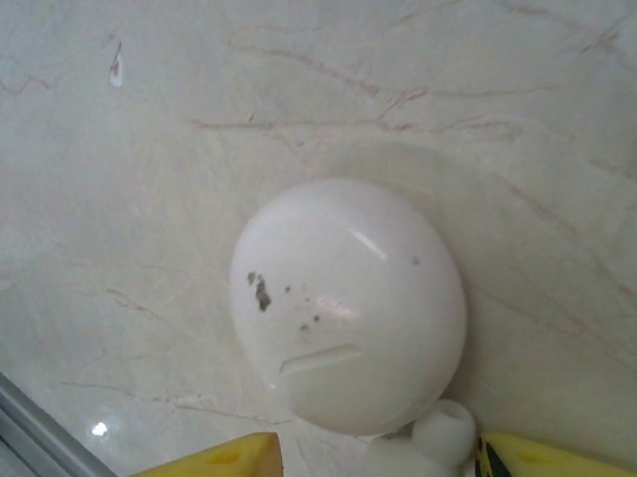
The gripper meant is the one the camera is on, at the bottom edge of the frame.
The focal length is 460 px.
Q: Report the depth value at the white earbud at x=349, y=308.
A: 7.6cm
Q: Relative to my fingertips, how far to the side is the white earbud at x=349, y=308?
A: 0.5cm left
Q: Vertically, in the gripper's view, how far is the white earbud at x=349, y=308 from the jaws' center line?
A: 3.5cm up
